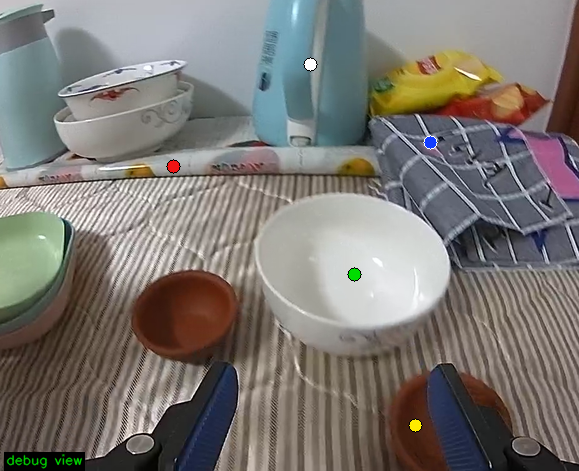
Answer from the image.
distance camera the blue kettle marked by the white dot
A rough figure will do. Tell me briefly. About 34cm.
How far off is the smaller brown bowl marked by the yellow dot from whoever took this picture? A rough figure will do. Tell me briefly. Roughly 19cm.
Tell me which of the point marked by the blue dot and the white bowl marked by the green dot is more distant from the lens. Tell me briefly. The point marked by the blue dot is the more distant one.
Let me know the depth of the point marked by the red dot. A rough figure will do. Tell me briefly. It's about 42cm away.
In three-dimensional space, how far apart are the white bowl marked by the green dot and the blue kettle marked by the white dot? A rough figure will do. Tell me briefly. Looks like 20cm.
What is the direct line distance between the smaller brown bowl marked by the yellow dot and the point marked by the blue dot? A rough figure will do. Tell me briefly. About 28cm, straight-line.
